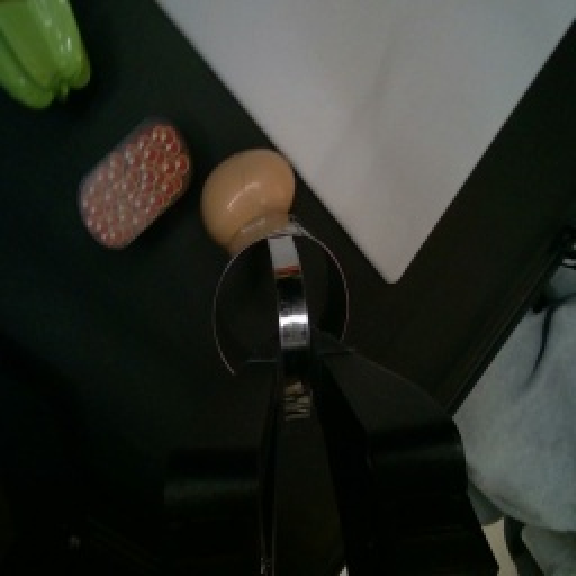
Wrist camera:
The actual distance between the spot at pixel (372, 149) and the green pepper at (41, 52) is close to 199 millimetres.
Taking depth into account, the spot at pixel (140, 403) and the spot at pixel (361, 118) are 229 millimetres apart.
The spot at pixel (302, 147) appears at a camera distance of 246 millimetres.
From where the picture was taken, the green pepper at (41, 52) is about 172 millimetres away.
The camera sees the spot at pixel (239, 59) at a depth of 229 millimetres.
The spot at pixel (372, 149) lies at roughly 253 millimetres from the camera.
